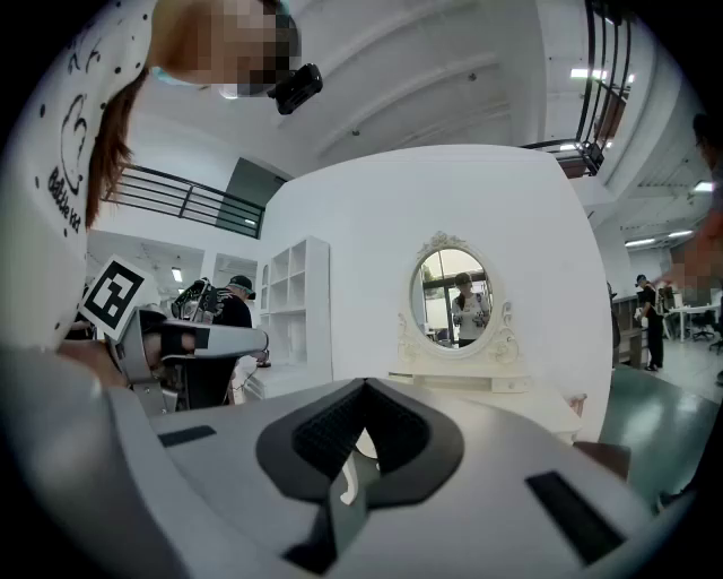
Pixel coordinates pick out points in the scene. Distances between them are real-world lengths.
straight-line distance the spot at (393, 275) to the spot at (432, 379): 680 millimetres
extra depth of the spot at (393, 275) over the spot at (432, 379): 292 millimetres
the spot at (341, 234) camera distance: 1528 millimetres
